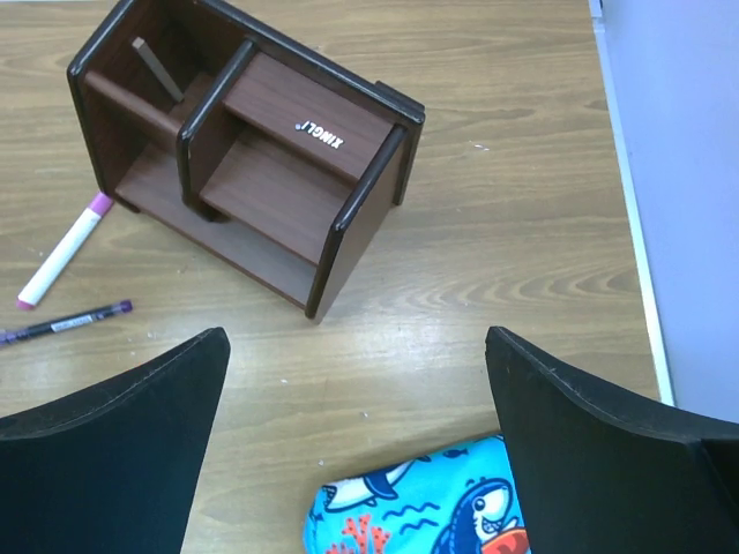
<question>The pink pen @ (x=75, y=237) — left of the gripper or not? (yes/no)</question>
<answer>yes</answer>
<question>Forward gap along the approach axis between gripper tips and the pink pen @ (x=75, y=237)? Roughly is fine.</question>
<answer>18cm</answer>
